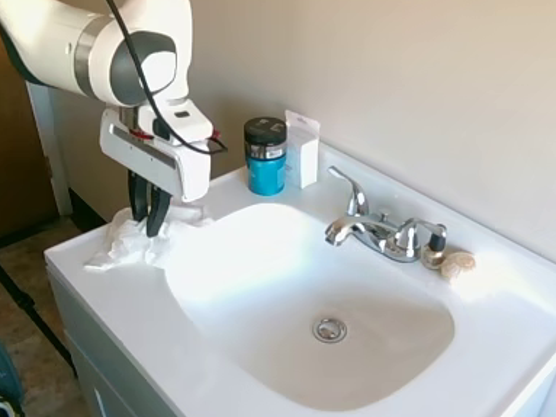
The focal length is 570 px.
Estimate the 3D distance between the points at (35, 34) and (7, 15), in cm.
3.5
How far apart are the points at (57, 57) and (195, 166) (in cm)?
20.3
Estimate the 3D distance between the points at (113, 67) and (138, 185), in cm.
25.0
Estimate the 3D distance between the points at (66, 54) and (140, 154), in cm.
19.3
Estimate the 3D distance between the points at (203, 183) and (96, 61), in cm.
21.1
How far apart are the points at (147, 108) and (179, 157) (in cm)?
7.4
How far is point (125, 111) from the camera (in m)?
0.735
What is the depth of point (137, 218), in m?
0.849
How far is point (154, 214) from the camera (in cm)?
81.2
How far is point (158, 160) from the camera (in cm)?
76.1
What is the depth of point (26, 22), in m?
0.620
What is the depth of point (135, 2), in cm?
65.4
